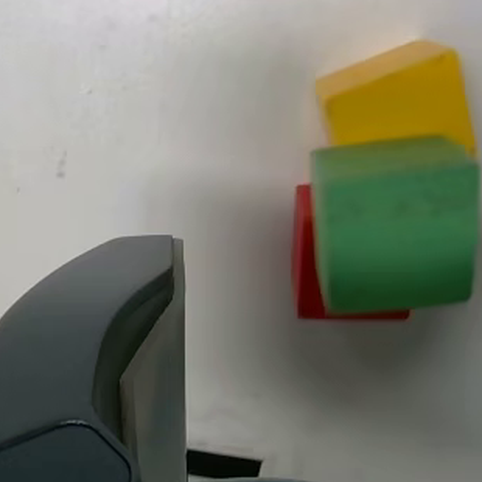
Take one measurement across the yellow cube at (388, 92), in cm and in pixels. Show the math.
True size ~ 4.7 cm
Opposite edges: (315, 87), (466, 99)
Apparent size = sqrt((466 - 315)**2 + (99 - 87)**2) = 151 px
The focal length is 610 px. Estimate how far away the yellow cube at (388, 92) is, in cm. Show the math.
Distance = focal length * true size / apparent size = 610 * 4.7 / 151 = 19.0 cm
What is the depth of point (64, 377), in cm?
8.5
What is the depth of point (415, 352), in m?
0.268
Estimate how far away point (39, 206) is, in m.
0.256
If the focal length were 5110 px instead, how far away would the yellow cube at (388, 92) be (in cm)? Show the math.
Distance = focal length * true size / apparent size = 5110 * 4.7 / 151 = 159.1 cm
